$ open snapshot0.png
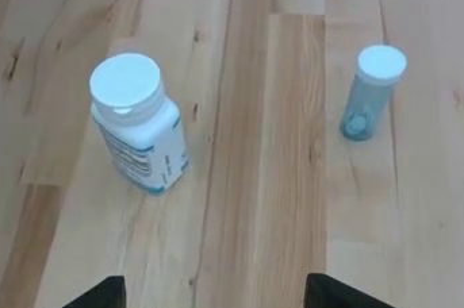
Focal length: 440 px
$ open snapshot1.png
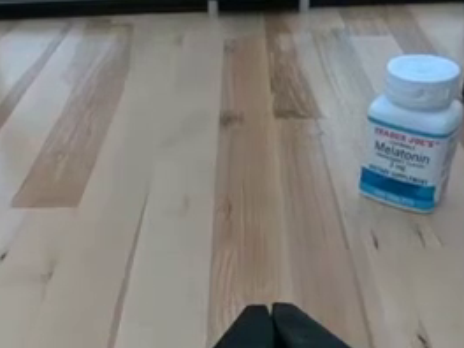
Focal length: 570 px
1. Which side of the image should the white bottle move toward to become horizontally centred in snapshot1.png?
Left.
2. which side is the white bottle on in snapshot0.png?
Left.
